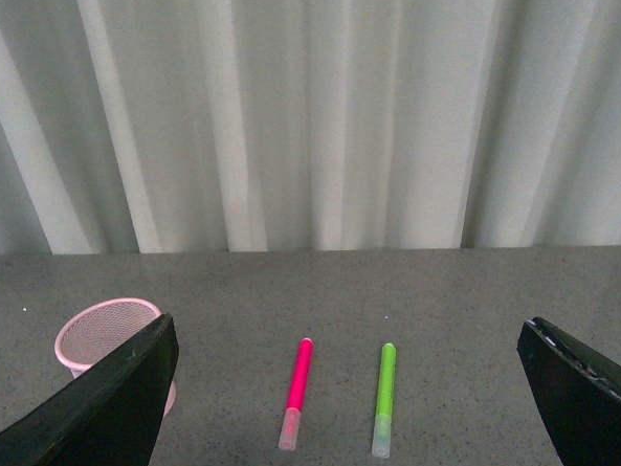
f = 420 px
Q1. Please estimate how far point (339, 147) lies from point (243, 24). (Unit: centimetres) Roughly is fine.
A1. 20 centimetres or so.

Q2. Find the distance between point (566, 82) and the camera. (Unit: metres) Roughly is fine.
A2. Depth: 0.54 metres.

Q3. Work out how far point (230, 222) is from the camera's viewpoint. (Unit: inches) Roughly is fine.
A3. The camera is 26 inches from point (230, 222).

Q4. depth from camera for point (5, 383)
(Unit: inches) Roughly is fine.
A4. 18 inches or so.

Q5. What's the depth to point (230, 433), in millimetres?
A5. Roughly 393 millimetres from the viewpoint.

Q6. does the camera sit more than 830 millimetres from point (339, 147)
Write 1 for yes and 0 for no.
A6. 0

